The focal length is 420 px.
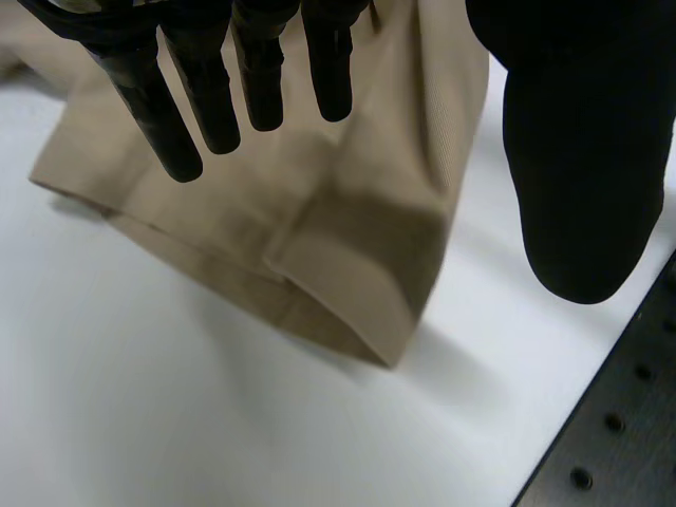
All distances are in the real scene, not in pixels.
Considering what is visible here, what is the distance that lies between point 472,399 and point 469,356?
26 mm

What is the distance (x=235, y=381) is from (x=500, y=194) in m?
0.226

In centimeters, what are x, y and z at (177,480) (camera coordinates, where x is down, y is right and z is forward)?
(12.4, -8.9, 22.8)

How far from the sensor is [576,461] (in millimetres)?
215

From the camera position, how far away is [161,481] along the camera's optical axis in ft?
0.748

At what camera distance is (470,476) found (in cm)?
22.7

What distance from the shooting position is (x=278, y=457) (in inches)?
9.14

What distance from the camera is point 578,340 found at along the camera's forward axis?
0.854 feet

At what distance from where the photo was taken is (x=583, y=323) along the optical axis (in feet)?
0.869

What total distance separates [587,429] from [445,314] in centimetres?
9.7

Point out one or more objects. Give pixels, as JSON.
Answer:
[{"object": "shorts", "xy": [349, 210]}]

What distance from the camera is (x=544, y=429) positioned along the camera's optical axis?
0.781 feet

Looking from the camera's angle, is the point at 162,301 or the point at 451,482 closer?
the point at 451,482

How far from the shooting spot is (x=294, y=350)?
0.851ft

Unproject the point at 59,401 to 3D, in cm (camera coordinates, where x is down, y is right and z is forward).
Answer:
(8.7, -16.7, 24.6)

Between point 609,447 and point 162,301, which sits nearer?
point 609,447

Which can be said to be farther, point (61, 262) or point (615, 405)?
point (61, 262)

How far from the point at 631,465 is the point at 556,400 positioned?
0.045m
